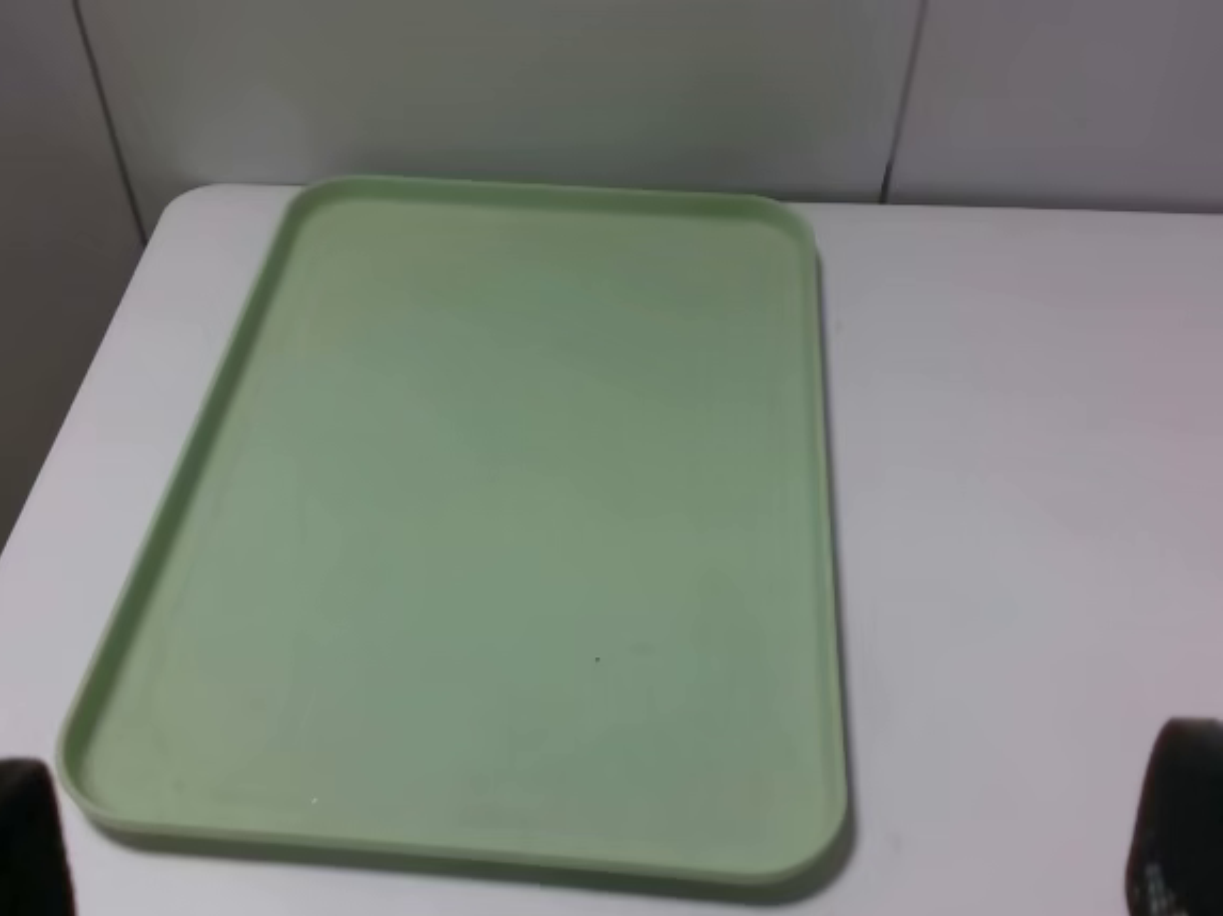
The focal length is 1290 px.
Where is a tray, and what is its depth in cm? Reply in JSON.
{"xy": [496, 534], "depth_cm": 52.3}
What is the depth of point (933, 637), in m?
0.489
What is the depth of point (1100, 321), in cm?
61.3
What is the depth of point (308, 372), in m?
0.591
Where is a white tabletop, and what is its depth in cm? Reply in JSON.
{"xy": [1010, 534], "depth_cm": 52.4}
